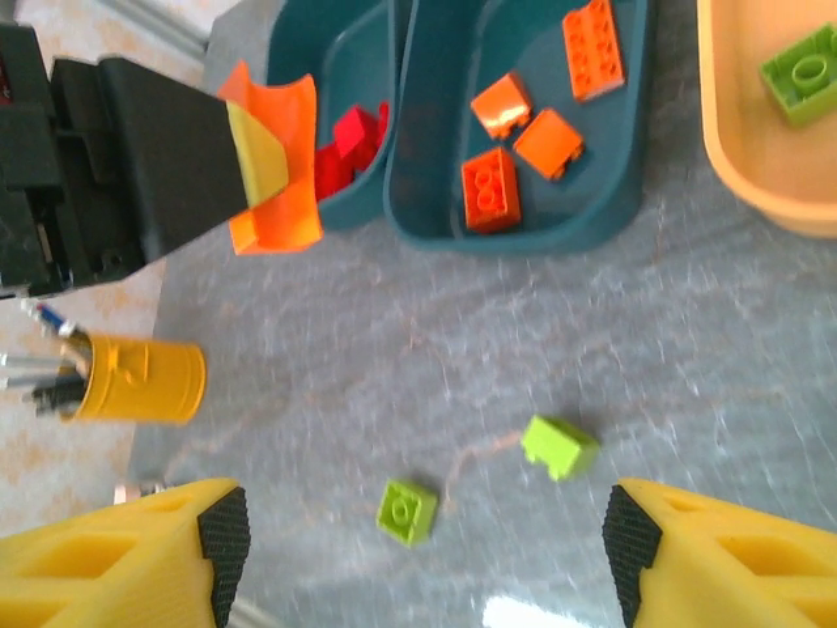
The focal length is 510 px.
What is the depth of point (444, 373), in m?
0.37
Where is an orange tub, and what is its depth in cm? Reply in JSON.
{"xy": [774, 164], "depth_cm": 25.9}
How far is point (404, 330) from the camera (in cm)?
39.9
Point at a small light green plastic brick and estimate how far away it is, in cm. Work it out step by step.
Pixel: (553, 444)
Edges: (527, 429), (587, 468)
Size in pixels = √((587 - 527)² + (468 - 429)²) = 72 px
True size ≈ 3.9 cm
Depth = focal length × true size / size in pixels = 510 × 3.9 / 72 = 27.6 cm
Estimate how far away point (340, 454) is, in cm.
41.6
